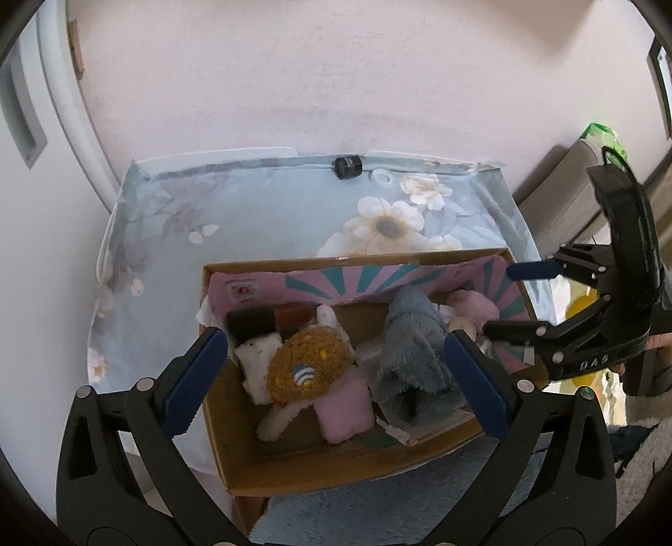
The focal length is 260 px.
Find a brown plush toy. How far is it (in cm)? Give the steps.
Pixel: (313, 357)
Edge pixels: (281, 346), (329, 387)
Size in pixels = √((329 − 281)² + (387 − 346)²) = 63 px
True size ≈ 5.3 cm
Depth = focal length × true size ÷ size in pixels = 260 × 5.3 ÷ 63 = 21.9 cm
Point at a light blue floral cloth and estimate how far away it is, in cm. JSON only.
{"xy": [255, 209], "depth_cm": 35.2}
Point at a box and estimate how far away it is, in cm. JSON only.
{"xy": [234, 414], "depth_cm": 19.0}
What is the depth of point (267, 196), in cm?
36.1
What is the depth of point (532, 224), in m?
0.528
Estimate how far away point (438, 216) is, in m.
0.424
